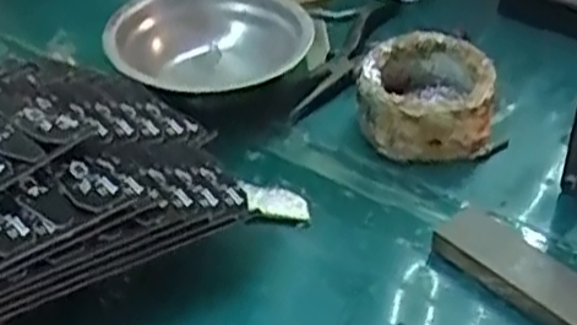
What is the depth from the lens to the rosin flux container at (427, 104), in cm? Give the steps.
Edges: (356, 94), (495, 94)
Real size across the view ~ 8.6 cm
Size in the image = 495 - 356 = 139 px
Focal length ~ 830 px
Depth = focal length * real size / size in the image = 830 * 8.6 / 139 = 51.4 cm
